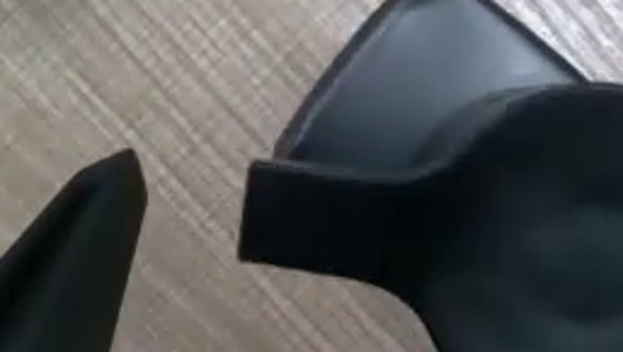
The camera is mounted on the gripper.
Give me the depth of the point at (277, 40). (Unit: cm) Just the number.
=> 19.9
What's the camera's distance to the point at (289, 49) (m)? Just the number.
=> 0.199
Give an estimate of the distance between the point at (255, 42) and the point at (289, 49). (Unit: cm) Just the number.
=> 0.8
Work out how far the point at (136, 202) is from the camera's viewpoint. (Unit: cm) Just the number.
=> 12.2
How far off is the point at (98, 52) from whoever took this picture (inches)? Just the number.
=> 7.9
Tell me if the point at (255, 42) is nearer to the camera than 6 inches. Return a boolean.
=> False
